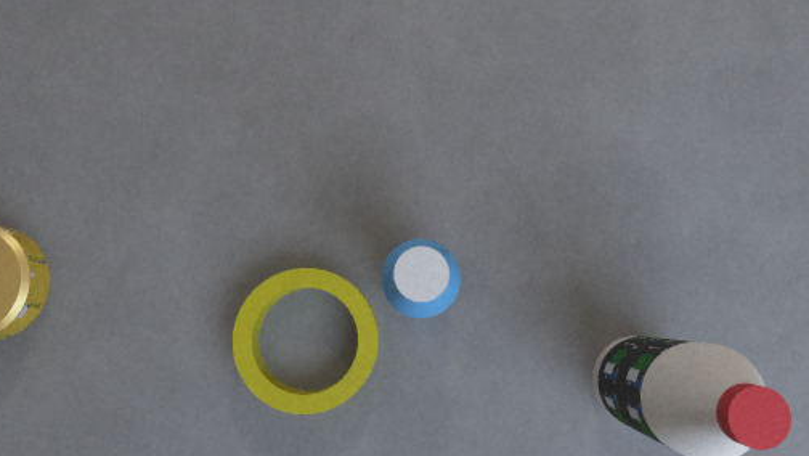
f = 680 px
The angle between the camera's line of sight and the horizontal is 83°.
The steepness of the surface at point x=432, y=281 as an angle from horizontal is 0°.
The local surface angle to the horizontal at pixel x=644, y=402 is 89°.
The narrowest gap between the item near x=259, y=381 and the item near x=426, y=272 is 0.016 metres.
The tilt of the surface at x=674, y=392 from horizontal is 61°.
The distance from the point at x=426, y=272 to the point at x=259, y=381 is 0.182 metres.
